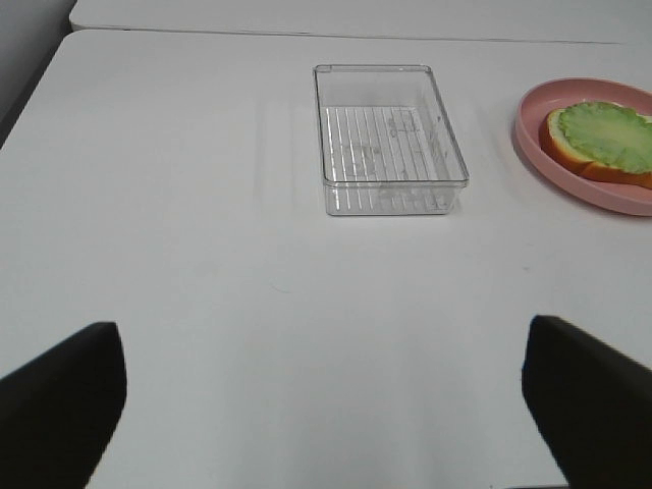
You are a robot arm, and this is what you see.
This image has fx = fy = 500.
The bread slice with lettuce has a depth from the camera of 515 millimeters.
